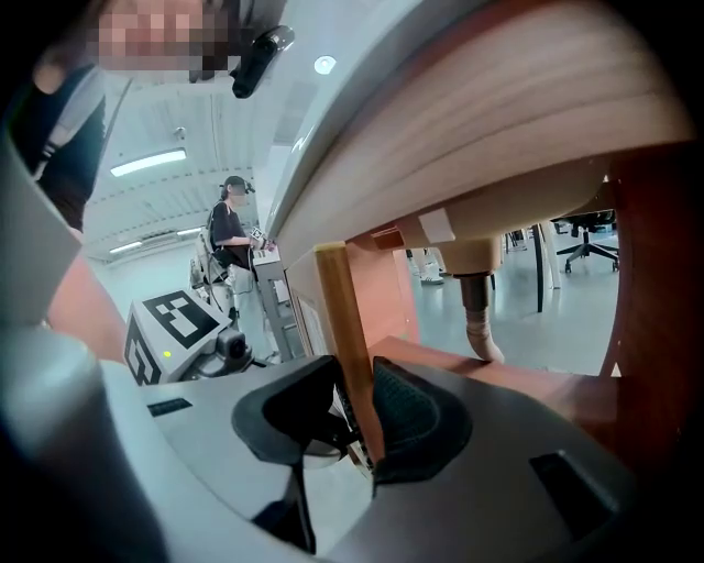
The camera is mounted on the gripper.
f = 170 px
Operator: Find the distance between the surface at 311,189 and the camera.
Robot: About 0.148 m
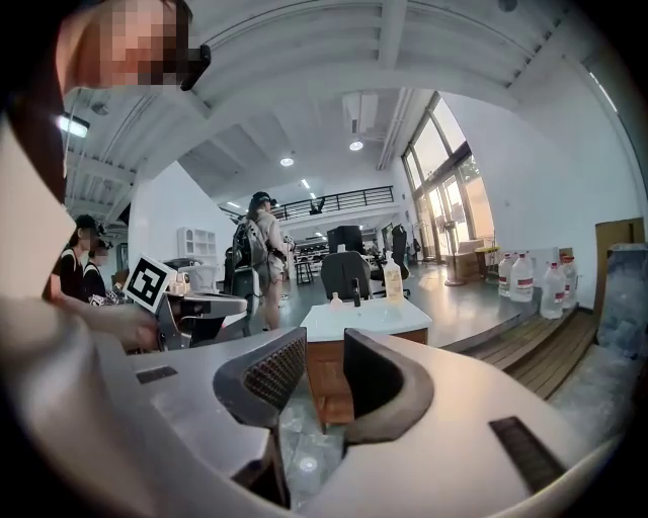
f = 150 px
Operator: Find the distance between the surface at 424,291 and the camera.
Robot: About 2.303 m
